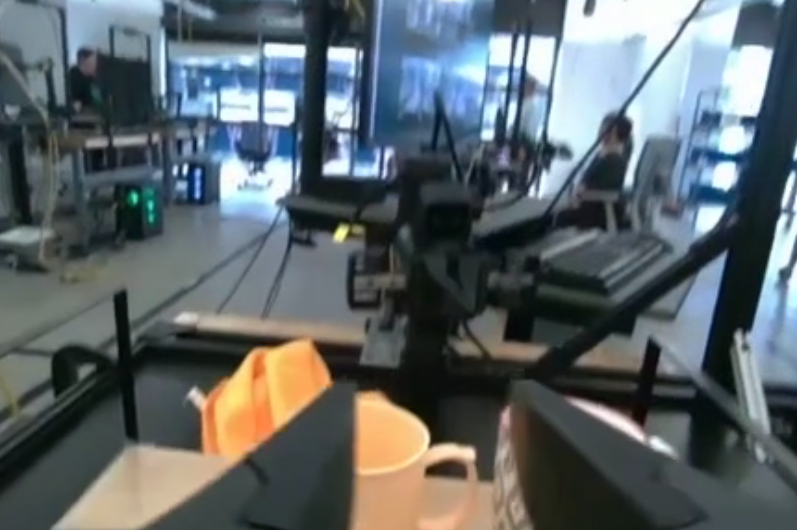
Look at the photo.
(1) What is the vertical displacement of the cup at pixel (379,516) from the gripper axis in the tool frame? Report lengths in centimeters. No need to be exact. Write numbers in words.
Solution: Seventeen centimetres down
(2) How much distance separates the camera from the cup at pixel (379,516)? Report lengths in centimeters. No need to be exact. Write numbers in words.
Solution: Thirty-three centimetres
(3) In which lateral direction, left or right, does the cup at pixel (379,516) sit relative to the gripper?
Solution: Left
